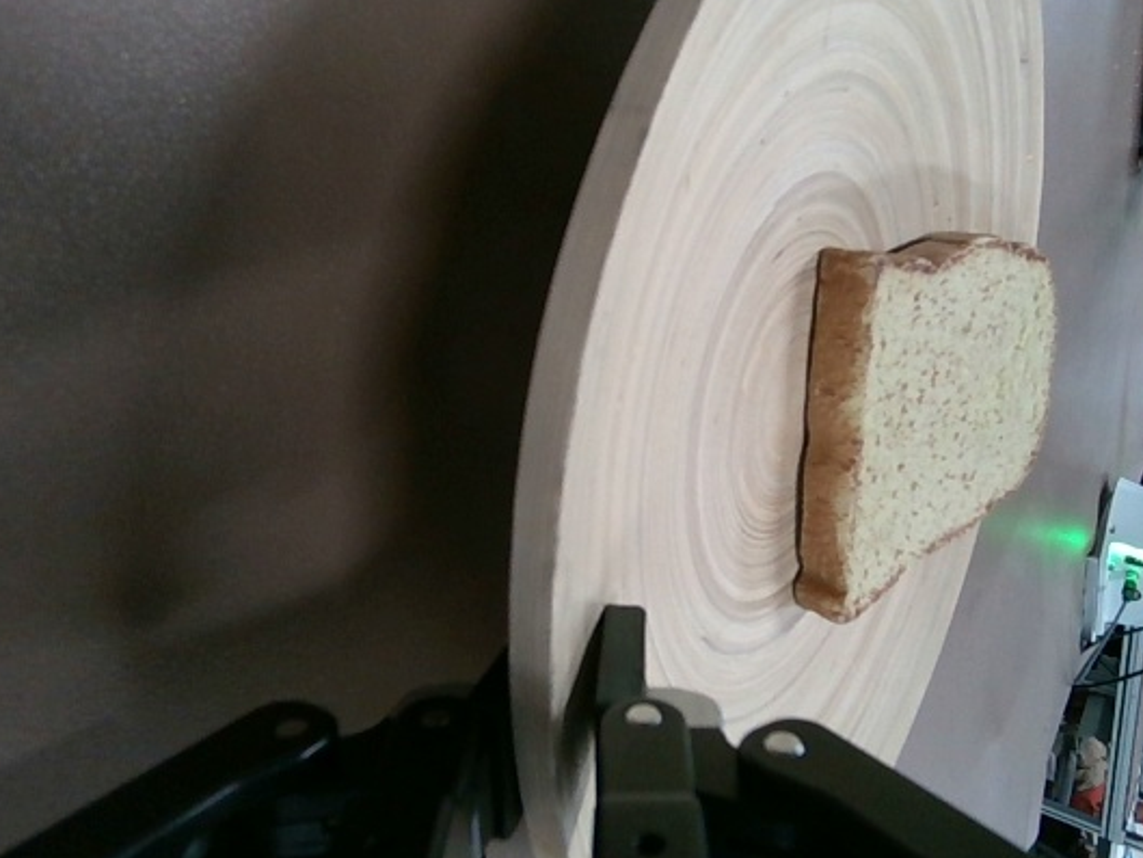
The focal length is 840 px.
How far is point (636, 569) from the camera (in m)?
0.175
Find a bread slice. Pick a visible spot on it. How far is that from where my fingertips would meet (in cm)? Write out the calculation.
Where the fingertips would meet: at (576, 686), depth ~ 16.4 cm
Bread slice: at (932, 344), depth ~ 25.8 cm
Forward = object depth - fingertip depth = 25.8 - 16.4 = 9.4 cm
Right of the fingertips ~ 10.4 cm
Down from the fingertips ~ -7.0 cm
Distance = sqrt(forward**2 + right**2 + down**2) = sqrt(9.4**2 + 10.4**2 + (-7.0)**2) = 15.7 cm
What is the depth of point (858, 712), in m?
0.296
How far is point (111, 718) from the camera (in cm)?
12.1
